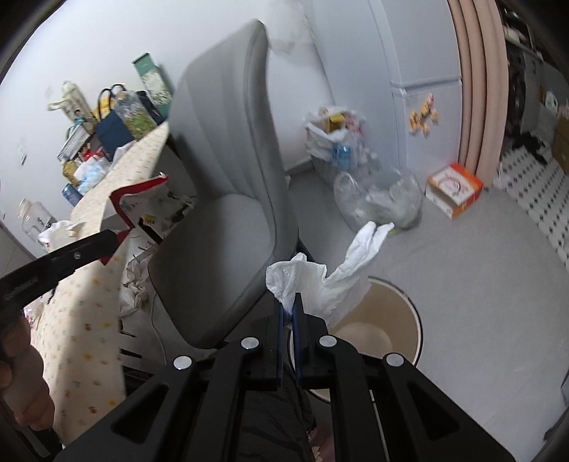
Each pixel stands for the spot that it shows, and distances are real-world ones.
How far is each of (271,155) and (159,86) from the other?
0.826m

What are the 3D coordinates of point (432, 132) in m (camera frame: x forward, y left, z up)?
(0.662, -0.610, 0.459)

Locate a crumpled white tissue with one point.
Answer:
(334, 277)

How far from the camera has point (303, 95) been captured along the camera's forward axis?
0.957 m

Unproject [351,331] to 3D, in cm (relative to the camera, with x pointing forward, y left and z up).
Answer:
(54.8, -18.3, -24.2)

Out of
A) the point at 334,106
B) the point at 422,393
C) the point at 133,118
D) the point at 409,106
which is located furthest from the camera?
the point at 334,106

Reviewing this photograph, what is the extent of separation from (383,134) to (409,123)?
0.178 m

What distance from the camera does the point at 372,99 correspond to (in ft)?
2.261

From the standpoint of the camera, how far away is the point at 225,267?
49.9 cm

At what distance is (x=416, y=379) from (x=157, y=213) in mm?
1381

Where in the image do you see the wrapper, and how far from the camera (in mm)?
(136, 199), 127 mm

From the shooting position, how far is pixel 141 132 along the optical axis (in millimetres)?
512

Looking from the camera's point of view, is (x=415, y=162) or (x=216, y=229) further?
(x=415, y=162)

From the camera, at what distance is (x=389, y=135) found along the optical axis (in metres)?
0.750

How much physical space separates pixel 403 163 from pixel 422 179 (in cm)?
17.2

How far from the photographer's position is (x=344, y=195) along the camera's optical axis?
82.3 cm

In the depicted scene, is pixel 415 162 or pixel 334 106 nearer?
pixel 415 162

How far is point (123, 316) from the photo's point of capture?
121.7 cm

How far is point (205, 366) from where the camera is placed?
6.8 cm
